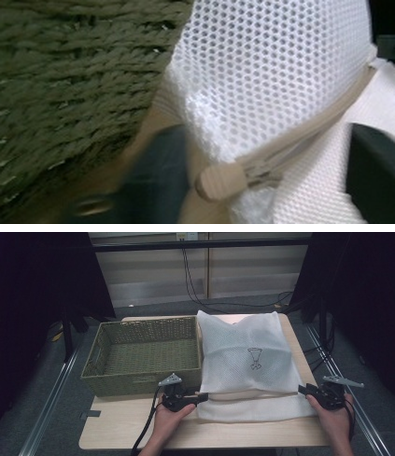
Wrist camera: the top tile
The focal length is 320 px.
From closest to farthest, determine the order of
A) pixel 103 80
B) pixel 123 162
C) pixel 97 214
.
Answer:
pixel 97 214, pixel 103 80, pixel 123 162

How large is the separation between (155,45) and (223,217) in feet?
0.29

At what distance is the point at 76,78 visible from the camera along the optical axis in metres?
0.09

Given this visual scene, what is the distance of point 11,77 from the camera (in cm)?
7.9

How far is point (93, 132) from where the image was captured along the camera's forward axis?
4.69 inches

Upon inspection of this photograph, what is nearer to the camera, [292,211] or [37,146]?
[37,146]

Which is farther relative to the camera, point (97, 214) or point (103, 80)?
point (103, 80)

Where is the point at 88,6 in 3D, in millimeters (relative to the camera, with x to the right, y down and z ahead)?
(-25, -25, 79)

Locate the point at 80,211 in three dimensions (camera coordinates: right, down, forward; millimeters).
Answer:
(-24, 21, 67)

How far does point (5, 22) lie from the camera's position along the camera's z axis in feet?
0.23

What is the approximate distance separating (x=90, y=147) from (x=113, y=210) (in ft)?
0.21

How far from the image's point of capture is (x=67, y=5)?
7.5cm

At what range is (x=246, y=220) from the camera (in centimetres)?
12.6

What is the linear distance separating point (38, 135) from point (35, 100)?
15 millimetres

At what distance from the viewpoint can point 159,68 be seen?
11.6cm

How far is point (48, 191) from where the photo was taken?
0.13 meters

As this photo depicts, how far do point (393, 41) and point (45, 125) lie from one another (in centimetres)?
37.1

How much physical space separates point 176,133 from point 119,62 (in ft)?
0.09

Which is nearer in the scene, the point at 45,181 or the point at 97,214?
the point at 97,214

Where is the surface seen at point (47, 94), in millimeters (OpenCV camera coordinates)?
(-40, -5, 90)

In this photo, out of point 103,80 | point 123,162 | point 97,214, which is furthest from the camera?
point 123,162

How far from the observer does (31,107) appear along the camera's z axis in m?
0.09

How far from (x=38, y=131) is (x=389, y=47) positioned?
0.37 m
